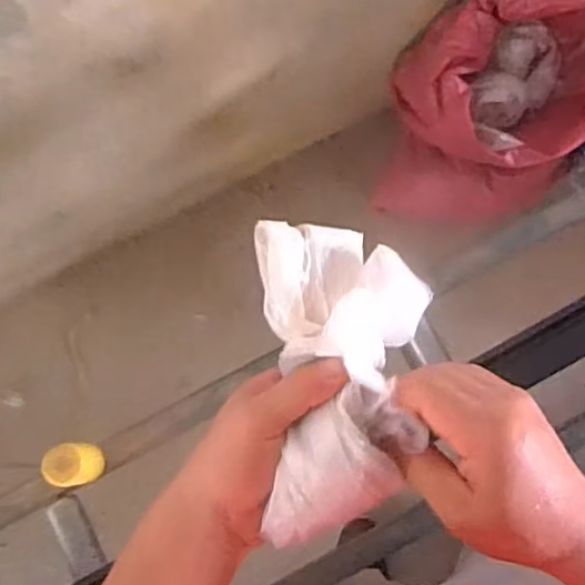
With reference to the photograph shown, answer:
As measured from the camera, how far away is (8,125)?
44.12 inches

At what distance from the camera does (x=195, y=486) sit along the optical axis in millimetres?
413

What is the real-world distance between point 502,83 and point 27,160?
31.69 inches

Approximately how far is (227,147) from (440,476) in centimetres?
120.3

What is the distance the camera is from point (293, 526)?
0.39 meters

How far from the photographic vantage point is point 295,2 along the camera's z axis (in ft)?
3.85

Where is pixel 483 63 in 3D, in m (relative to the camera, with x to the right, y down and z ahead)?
(0.336, -0.395, 1.214)

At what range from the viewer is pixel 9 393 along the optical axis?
5.578ft

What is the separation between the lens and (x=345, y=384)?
0.40 m

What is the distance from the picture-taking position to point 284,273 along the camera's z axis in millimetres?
416

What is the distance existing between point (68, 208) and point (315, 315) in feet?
3.62

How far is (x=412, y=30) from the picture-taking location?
4.645 ft

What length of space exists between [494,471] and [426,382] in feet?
0.19

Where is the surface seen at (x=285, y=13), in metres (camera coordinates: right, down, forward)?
(-0.004, -0.457, 1.191)

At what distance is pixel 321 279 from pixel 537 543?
190 mm

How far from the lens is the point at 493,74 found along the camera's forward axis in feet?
3.97

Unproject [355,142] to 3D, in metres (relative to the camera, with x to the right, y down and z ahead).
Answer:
(0.152, -0.340, 1.621)
